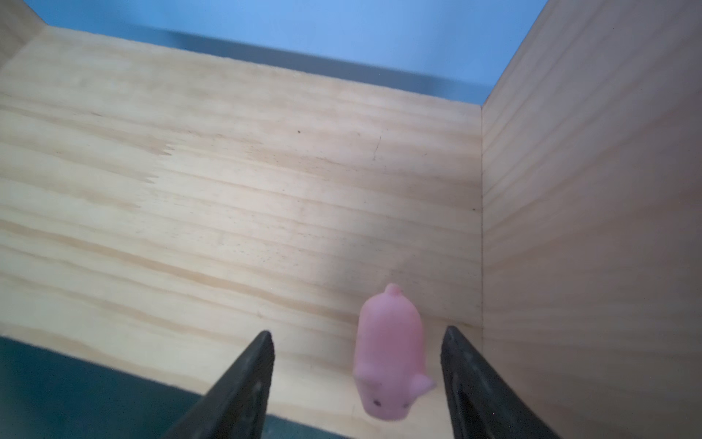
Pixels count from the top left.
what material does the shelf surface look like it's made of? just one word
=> wood
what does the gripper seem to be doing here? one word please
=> grasping
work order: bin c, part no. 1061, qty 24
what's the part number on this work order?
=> part no. 1061
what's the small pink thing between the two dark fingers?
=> it looks like a small pink toy, maybe a pig.
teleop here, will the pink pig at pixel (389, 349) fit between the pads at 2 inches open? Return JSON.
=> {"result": true}
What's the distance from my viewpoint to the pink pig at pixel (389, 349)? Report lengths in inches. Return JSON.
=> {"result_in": 4}
